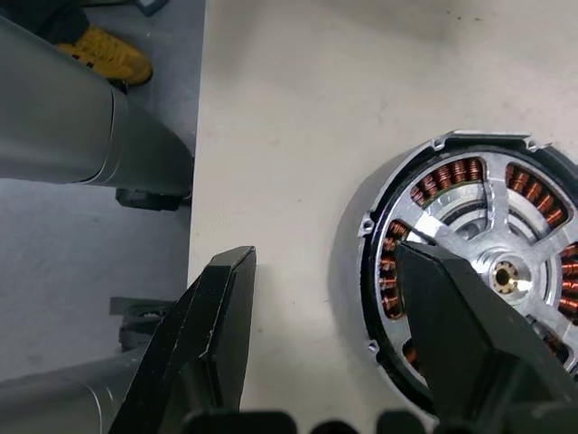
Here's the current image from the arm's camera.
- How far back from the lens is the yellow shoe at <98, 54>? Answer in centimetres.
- 69.6 cm.
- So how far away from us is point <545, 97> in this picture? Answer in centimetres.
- 14.5 cm.
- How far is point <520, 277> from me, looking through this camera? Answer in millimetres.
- 106 mm.
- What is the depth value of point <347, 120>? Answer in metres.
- 0.132 m.
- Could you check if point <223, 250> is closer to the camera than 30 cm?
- Yep.
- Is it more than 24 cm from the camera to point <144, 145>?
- Yep.
